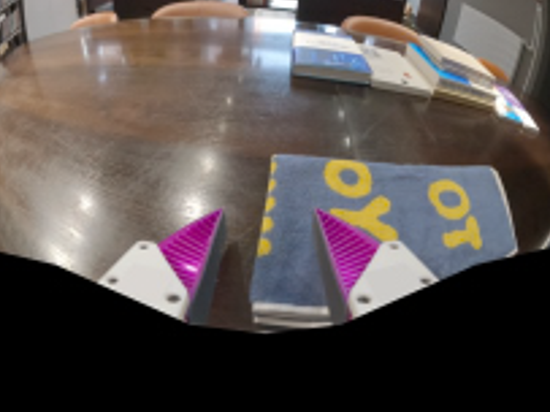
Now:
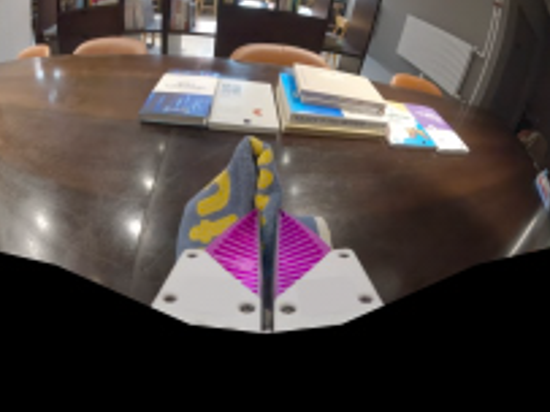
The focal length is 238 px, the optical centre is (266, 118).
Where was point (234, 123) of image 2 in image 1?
[394, 82]
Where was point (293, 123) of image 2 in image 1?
[440, 87]
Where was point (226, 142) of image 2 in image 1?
[392, 101]
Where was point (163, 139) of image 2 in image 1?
[332, 94]
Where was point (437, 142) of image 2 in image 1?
[522, 119]
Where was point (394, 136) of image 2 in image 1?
[498, 109]
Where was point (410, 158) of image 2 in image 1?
[511, 129]
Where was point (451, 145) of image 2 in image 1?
[529, 123]
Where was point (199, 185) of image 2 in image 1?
[396, 141]
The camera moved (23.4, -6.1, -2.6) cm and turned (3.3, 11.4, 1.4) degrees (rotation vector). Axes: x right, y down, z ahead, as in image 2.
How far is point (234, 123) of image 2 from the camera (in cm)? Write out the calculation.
In image 1: (394, 82)
Lens distortion: too large to triangulate
Depth by eye ≈ 48.9 cm
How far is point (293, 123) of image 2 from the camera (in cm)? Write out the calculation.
In image 1: (440, 87)
Lens distortion: too large to triangulate
Depth by eye ≈ 51.3 cm
